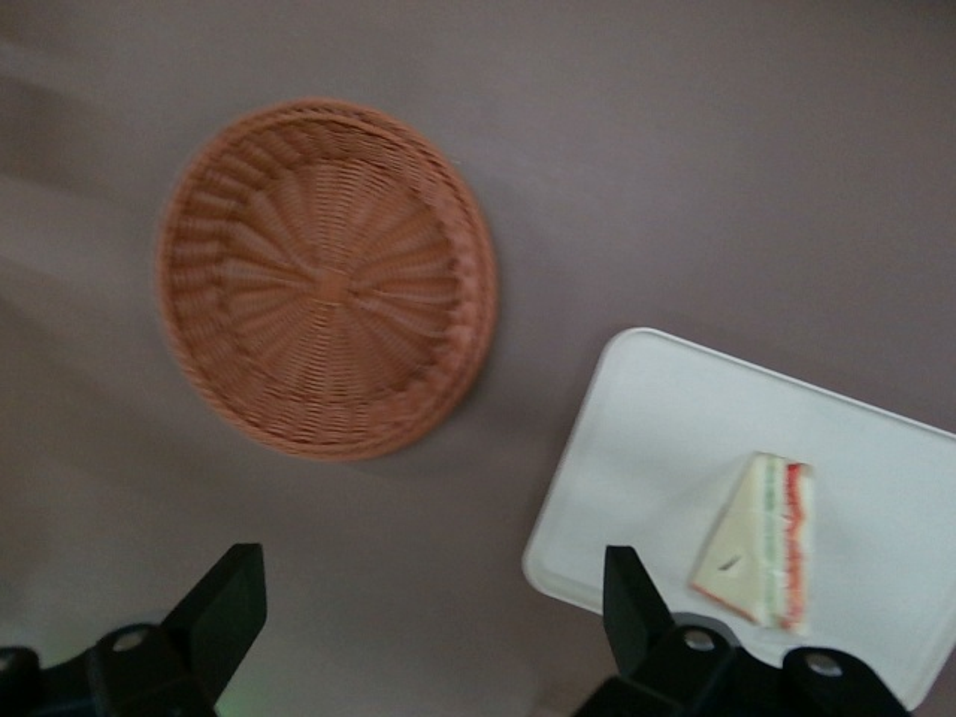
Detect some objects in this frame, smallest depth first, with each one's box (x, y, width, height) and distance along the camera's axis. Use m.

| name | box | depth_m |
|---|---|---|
| white tray | [524, 329, 432, 379] | 0.509 |
| brown wicker basket | [158, 99, 338, 361] | 0.512 |

